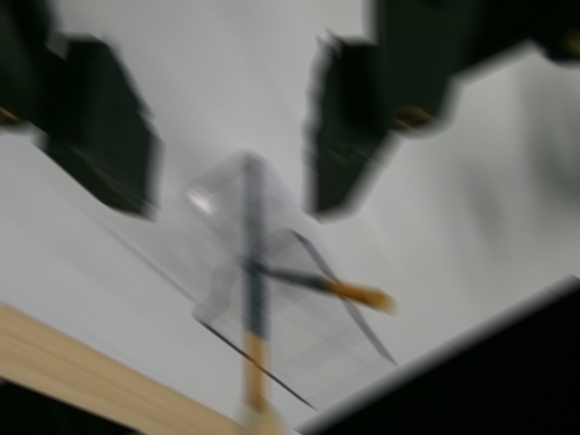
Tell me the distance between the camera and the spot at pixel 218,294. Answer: Looks like 180mm.
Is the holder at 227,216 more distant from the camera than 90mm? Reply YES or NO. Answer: YES
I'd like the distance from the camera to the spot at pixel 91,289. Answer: Around 280mm.
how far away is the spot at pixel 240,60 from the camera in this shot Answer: I'd say 216mm.
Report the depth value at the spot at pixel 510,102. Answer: It's 286mm away.
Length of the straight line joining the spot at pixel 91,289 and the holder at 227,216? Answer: About 137mm apart.
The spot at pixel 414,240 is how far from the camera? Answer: 344mm or so.
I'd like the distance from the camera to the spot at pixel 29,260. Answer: 251mm or so.
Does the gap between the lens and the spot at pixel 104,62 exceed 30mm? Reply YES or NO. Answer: YES
